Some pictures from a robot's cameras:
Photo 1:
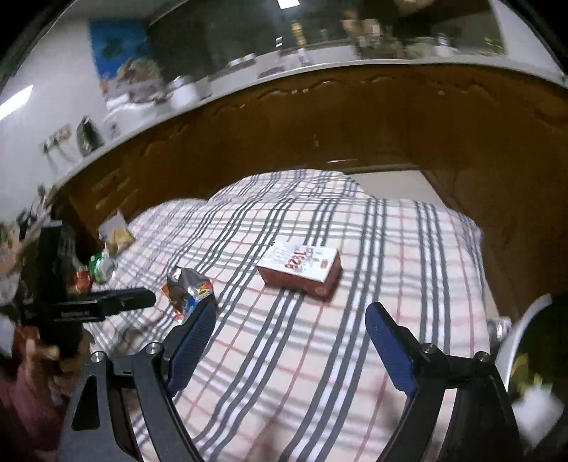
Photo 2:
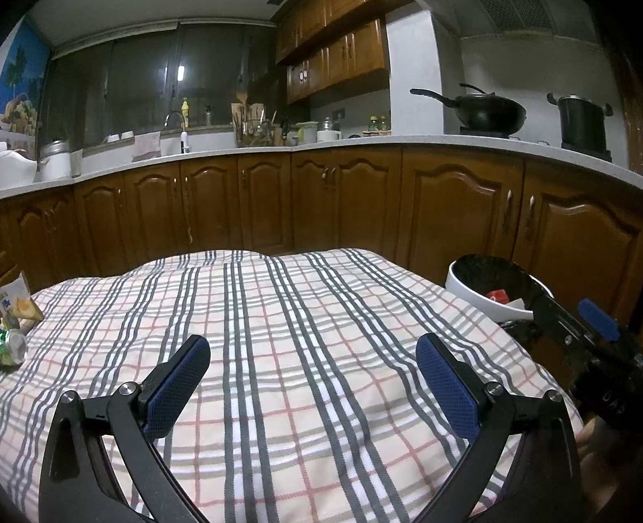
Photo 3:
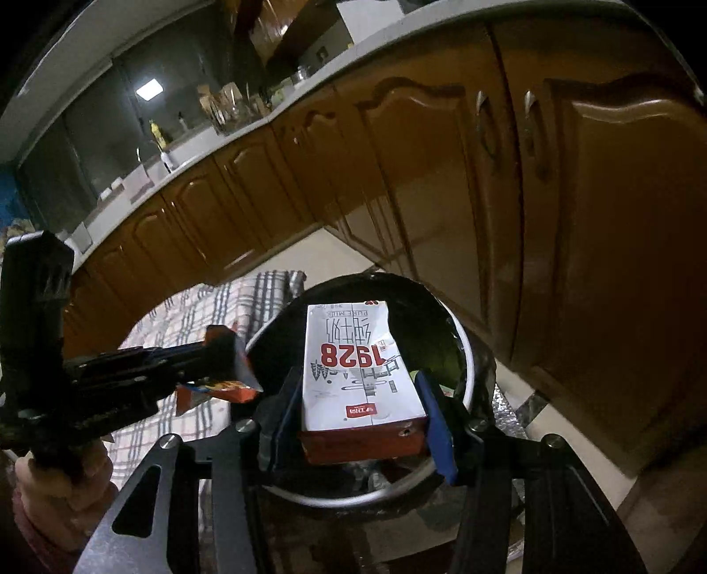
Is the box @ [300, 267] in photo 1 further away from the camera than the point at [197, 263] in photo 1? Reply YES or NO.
NO
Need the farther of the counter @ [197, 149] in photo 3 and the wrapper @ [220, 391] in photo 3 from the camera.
the counter
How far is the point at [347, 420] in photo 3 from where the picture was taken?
About 92 mm.
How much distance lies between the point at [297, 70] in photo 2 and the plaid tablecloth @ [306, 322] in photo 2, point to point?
Just about 2215 mm.
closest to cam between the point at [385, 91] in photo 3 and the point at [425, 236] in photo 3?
The nearer one is the point at [385, 91] in photo 3.
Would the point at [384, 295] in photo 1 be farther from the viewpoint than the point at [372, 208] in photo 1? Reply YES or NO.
NO
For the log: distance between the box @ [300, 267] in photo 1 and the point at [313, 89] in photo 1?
Best guess: 1271 mm.
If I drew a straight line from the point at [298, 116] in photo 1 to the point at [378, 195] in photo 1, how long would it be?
~692 mm
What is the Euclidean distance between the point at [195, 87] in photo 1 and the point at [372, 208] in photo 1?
I'd say 1781 mm.
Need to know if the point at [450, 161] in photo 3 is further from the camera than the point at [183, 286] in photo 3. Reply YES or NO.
NO
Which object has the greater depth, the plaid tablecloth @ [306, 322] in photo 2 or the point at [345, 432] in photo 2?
The plaid tablecloth @ [306, 322] in photo 2 is further away.
